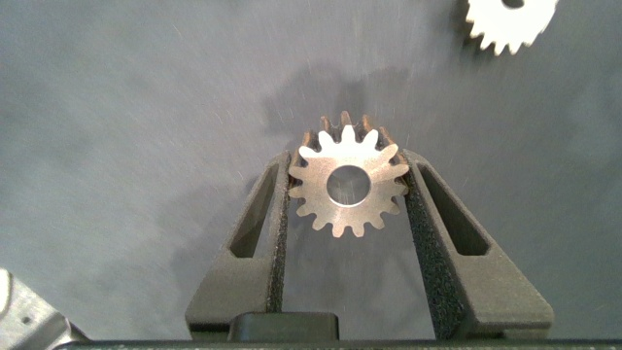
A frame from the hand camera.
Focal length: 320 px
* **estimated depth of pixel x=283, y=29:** 0.181m
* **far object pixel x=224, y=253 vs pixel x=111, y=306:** pixel x=111, y=306
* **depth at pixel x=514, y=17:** 0.153m
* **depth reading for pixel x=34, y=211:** 0.215m
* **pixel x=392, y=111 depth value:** 0.188m
